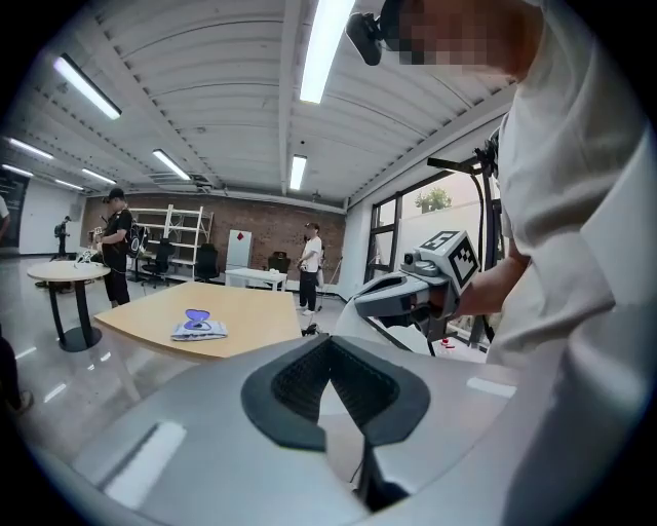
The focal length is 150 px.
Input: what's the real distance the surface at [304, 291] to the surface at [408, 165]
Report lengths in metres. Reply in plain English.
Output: 2.95 m
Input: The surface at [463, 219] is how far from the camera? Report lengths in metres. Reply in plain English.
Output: The surface at [463, 219] sits about 1.62 m away.
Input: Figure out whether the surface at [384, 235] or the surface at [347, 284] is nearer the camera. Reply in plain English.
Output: The surface at [384, 235] is closest.
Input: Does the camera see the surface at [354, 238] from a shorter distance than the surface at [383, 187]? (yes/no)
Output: No
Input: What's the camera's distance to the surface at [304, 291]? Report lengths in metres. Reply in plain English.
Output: 3.08 m from the camera.
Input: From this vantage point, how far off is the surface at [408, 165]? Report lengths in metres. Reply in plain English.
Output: Depth: 2.10 m.
